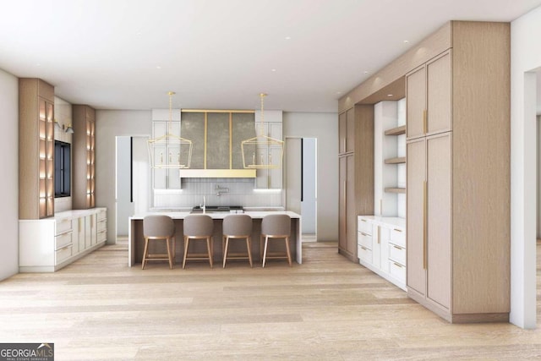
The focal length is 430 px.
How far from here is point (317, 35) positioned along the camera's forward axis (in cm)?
430

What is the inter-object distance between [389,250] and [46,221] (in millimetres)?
4673

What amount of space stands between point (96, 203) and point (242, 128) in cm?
331

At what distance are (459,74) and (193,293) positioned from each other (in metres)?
3.57

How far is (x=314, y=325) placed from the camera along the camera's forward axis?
12.5 feet

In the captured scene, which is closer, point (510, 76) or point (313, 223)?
point (510, 76)

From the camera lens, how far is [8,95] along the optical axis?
5727 mm

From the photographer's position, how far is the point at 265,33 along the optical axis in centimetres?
424

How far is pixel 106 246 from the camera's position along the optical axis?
8492mm

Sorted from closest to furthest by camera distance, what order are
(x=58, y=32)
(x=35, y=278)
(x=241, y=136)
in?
(x=58, y=32) → (x=35, y=278) → (x=241, y=136)

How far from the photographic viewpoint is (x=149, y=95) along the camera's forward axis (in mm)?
7289

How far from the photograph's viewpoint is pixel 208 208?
857 cm

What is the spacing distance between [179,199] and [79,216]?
7.12ft

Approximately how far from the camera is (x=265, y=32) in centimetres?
421

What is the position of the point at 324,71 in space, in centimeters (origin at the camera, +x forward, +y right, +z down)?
(572, 71, -144)

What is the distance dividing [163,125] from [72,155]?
179 centimetres

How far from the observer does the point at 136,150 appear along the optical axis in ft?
29.5

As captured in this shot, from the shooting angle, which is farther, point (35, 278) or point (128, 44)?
point (35, 278)

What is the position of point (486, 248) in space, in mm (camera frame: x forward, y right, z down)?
(3900, 1947, 610)

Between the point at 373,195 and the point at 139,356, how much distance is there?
4.51 metres

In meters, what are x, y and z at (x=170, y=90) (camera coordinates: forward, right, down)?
(6.83, -1.58, -1.43)

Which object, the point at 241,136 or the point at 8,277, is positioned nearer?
the point at 8,277

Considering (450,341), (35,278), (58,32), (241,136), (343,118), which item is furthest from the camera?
(241,136)
